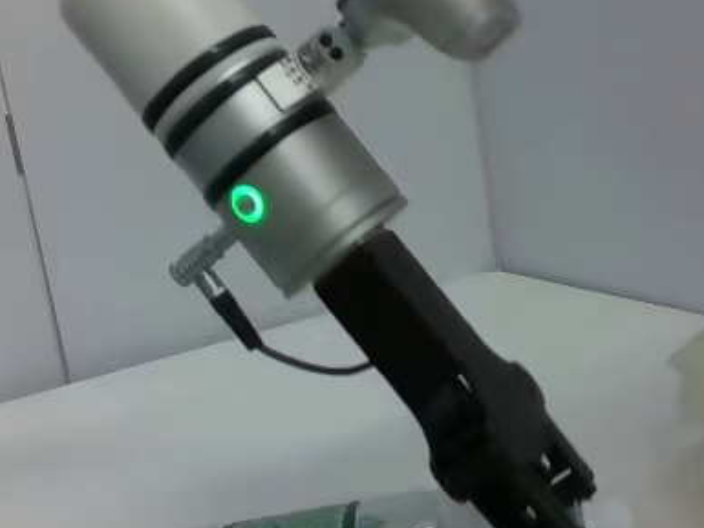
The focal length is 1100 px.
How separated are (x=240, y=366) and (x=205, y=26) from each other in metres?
0.494

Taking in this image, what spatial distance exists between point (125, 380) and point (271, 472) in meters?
0.263

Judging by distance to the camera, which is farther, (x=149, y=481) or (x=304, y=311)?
(x=304, y=311)

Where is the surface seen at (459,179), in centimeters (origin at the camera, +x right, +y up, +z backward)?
(9.7, 7.5, -98.8)

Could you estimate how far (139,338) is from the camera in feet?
2.930

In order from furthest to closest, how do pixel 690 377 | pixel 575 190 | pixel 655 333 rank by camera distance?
pixel 575 190, pixel 655 333, pixel 690 377

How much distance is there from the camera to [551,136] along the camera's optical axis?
89.6 centimetres

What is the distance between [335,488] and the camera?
1.939 ft

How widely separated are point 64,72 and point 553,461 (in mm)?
574

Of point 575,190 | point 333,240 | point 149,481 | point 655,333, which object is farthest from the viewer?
point 575,190

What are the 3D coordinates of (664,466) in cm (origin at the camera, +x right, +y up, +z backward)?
(15.7, -10.2, -55.7)

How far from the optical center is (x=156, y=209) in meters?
0.880

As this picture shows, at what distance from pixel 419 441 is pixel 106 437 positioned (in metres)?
0.220

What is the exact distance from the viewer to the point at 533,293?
0.923 meters

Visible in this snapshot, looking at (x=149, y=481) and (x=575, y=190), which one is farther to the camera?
(x=575, y=190)

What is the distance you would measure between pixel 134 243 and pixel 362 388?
24.1 centimetres

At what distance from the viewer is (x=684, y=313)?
80.2 cm

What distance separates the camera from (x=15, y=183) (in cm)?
83.5

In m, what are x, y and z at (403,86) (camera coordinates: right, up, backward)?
(0.044, 0.153, -0.950)

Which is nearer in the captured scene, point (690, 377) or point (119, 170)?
point (690, 377)

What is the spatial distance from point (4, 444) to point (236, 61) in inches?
18.01

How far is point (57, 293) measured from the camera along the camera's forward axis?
860mm

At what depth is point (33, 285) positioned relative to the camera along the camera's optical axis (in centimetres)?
85.2
